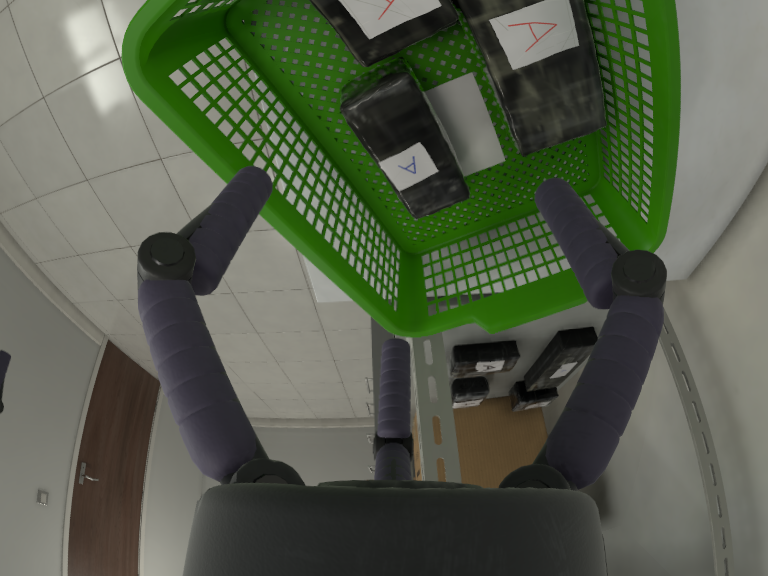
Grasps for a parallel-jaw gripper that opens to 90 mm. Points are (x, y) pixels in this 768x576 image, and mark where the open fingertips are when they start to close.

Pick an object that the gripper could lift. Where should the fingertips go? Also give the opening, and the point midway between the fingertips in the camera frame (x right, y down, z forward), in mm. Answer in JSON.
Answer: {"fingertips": [[365, 156], [452, 116]], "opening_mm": 72, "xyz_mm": [18, -112, 241]}

